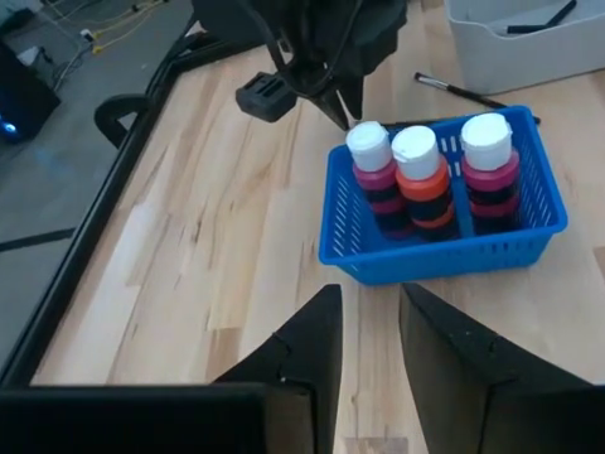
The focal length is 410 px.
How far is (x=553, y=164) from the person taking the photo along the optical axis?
0.308 metres

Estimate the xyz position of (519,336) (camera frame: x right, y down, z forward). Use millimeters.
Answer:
(138, 69, 246)

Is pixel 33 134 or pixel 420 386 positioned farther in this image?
pixel 33 134

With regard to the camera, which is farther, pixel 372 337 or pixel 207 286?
pixel 207 286

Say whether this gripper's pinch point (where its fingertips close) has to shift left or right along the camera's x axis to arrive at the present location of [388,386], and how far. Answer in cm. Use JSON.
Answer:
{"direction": "right", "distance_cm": 3.7}

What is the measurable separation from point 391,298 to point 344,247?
0.051m

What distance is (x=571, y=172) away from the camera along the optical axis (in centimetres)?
29.8

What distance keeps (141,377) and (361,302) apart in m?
0.198

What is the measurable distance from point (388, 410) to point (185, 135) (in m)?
0.450

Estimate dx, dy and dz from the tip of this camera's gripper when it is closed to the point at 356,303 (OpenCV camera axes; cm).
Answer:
(2.2, 3.8, 20.1)

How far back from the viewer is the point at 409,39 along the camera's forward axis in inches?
19.43

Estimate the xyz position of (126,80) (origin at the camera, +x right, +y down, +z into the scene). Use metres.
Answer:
(-1.307, -1.100, 3.173)

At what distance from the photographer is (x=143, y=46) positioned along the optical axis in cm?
346.3

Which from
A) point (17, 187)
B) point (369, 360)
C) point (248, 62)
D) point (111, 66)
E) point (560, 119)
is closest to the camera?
point (369, 360)

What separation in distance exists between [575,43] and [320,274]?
0.943 feet

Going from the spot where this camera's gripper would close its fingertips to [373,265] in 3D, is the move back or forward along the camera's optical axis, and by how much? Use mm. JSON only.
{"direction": "forward", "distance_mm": 162}

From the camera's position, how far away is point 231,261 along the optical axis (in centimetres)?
39.3

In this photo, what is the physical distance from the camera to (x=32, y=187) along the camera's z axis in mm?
2738

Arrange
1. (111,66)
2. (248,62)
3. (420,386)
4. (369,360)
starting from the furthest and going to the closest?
(111,66), (248,62), (369,360), (420,386)

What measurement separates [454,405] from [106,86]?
371.4cm

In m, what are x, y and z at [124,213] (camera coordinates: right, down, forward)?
(-0.216, -0.016, 0.516)

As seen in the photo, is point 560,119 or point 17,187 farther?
point 17,187

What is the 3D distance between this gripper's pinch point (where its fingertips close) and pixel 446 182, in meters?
0.173

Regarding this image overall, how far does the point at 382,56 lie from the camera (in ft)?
1.079

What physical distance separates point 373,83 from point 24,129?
3504 mm

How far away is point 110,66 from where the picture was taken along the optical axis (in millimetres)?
3495

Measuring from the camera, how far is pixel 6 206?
272.2 cm
